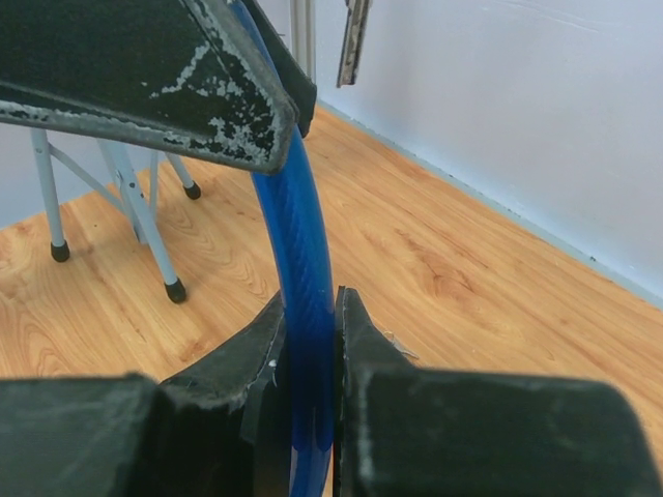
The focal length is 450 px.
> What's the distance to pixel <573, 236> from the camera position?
22.8 in
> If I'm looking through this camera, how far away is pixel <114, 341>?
18.1 in
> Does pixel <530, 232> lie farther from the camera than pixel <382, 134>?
no
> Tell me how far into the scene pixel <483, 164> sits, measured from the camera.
24.9 in
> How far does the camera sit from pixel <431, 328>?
18.8 in
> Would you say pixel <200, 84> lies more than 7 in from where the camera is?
no
